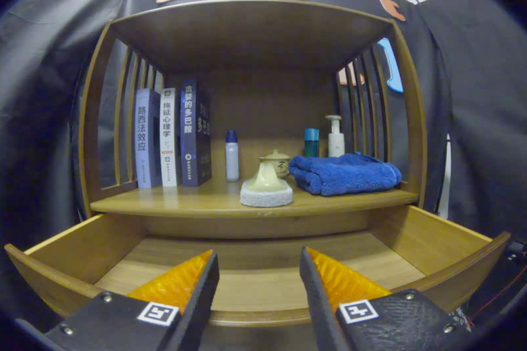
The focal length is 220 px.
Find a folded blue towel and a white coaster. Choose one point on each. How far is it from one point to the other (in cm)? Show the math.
Folded blue towel: at (344, 174), depth ≈ 32.6 cm
White coaster: at (266, 199), depth ≈ 28.0 cm
Difference in the image plane ≈ 13.0 cm
Depth difference = 32.6 - 28.0 = 4.6 cm
Total distance = sqrt(difference in the image plane^2 + depth difference^2) = sqrt(13.0^2 + 4.6^2) = 13.8 cm
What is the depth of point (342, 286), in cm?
9.1
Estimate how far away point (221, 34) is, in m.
0.363
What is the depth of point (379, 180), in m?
0.328
